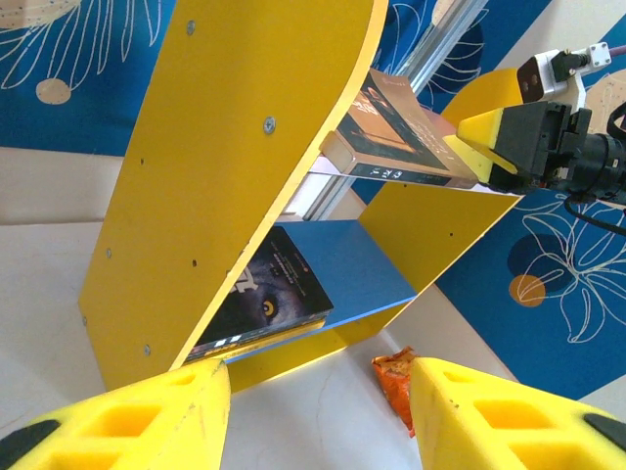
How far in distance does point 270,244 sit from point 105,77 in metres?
0.30

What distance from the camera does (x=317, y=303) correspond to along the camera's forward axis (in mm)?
487

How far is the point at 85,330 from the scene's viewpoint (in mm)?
495

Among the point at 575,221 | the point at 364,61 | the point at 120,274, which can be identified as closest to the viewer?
the point at 364,61

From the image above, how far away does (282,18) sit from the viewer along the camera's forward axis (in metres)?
0.23

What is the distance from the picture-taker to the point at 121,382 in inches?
16.65

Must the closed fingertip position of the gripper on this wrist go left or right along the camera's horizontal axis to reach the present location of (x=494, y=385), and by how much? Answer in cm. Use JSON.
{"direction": "right", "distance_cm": 3.4}

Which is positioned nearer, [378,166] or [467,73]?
[378,166]

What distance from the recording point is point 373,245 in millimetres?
764

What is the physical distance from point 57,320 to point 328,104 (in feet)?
1.54

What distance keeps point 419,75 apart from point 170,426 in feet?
2.80

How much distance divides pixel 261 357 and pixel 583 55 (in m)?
0.54

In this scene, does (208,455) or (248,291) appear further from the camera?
(248,291)

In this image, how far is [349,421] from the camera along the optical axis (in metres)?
0.61

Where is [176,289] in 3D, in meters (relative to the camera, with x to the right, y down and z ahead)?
(-0.118, 0.047, 0.330)

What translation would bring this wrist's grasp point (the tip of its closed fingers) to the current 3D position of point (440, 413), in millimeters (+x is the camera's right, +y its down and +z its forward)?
(22, -1, -21)

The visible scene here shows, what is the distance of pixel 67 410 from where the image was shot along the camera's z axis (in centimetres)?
6.8

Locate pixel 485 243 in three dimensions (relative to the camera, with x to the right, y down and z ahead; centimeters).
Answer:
(34.0, 1.8, 75.8)

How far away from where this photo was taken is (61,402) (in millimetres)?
424

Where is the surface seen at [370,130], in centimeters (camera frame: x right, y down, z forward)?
(4.0, -7.3, 27.0)

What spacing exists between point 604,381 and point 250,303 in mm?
625

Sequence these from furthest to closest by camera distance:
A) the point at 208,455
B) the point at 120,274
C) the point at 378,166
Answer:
the point at 120,274 > the point at 378,166 > the point at 208,455

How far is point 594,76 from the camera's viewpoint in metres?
0.63

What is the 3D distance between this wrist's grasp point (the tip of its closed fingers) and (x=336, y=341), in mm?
643

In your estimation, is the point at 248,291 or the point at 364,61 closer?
the point at 364,61

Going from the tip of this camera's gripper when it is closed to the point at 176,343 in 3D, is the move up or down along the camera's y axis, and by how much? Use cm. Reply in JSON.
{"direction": "down", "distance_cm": 6.0}

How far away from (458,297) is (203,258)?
2.103 feet
